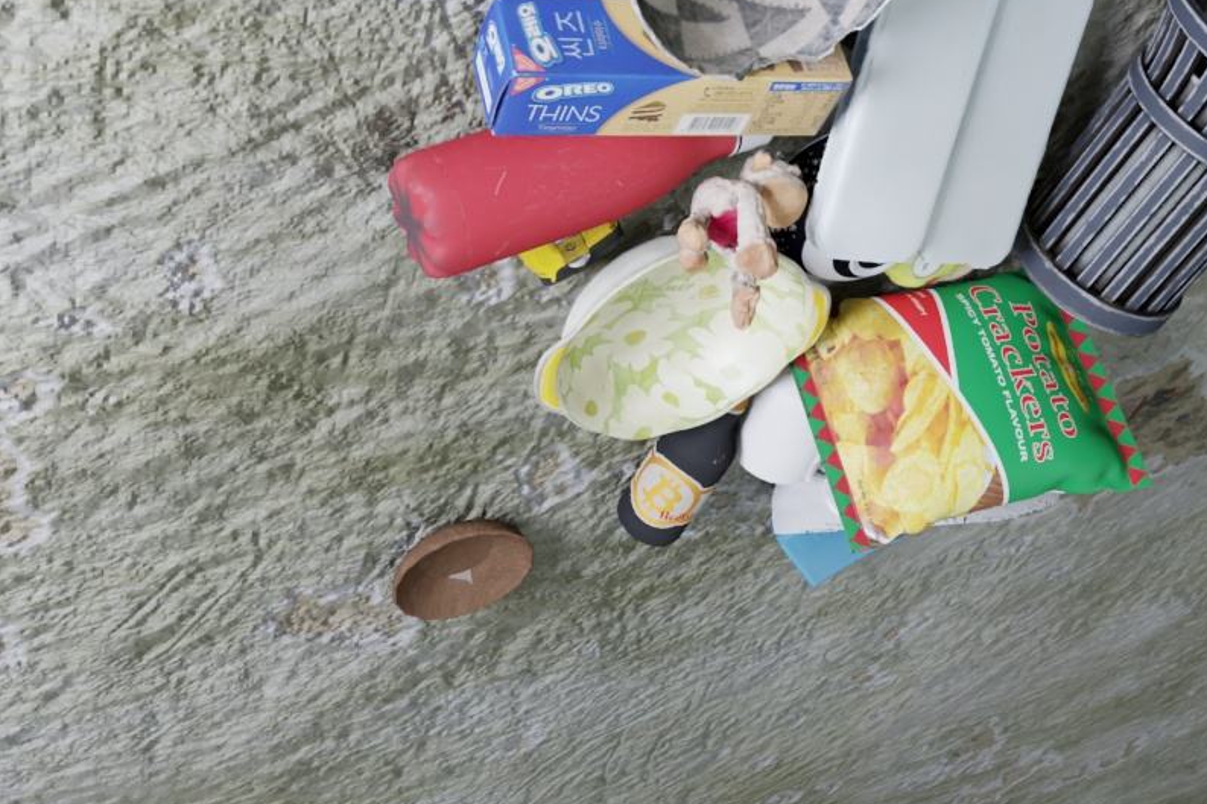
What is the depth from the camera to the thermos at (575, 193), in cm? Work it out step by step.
Opposite edges: (408, 253), (740, 142)
True size across the line of sight ≈ 20.6 cm
Size in pixels = √((740 − 408)² + (253 − 142)²) = 350 px
Focal length ≈ 1390 px
Depth = focal length × true size / size in pixels = 1390 × 20.6 / 350 = 81.8 cm
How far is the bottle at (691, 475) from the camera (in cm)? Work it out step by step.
Opposite edges: (744, 402), (644, 544)
True size across the line of sight ≈ 13.6 cm
Size in pixels = √((744 − 644)² + (544 − 402)²) = 174 px
Depth = focal length × true size / size in pixels = 1390 × 13.6 / 174 = 108.6 cm
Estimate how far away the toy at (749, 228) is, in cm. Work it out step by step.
Opposite edges: (800, 171), (731, 315)
True size across the line of sight ≈ 9.9 cm
Size in pixels = √((800 − 731)² + (315 − 171)²) = 160 px
Depth = focal length × true size / size in pixels = 1390 × 9.9 / 160 = 86.0 cm
